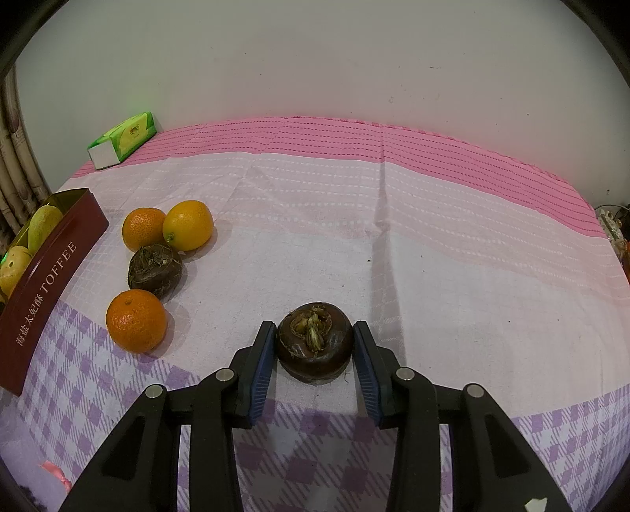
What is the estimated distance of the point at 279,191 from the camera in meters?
0.21

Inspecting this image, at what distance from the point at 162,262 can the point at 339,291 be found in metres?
0.11

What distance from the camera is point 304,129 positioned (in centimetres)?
31.3

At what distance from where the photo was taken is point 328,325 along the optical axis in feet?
0.35

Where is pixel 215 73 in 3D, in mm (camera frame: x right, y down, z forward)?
(-170, -339, 298)

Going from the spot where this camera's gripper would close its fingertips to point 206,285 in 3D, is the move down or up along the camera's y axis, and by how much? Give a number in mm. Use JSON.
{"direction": "up", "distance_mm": 24}

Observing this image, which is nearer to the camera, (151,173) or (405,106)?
(151,173)

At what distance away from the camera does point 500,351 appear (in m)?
0.11

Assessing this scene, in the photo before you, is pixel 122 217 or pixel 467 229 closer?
pixel 467 229

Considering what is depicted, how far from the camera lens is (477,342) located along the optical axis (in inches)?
4.62

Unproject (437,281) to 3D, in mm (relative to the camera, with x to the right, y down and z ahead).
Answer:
(82, 10, 146)

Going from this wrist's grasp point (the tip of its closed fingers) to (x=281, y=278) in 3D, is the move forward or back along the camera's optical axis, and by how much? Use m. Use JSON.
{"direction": "forward", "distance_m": 0.021}

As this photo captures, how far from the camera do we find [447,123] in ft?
0.99

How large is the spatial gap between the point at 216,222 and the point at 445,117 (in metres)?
0.38

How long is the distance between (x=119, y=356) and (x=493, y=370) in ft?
0.76

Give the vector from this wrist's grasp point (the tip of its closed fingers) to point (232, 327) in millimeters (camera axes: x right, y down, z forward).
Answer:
(-47, -2, 0)

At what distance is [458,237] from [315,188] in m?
0.13

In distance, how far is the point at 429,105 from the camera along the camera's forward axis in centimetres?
28.8

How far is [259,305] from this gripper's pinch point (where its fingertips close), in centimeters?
3.7

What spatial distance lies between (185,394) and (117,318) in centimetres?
6.9

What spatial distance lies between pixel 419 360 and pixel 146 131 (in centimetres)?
58.0

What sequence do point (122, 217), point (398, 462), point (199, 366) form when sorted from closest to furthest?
point (398, 462), point (199, 366), point (122, 217)

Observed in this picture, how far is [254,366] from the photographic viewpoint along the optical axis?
3.22 inches

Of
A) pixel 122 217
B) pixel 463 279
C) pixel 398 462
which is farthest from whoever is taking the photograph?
pixel 122 217

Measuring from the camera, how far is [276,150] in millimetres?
272

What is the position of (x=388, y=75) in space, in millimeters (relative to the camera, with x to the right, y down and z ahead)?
(115, -291, 270)

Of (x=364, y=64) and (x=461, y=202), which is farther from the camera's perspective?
(x=364, y=64)
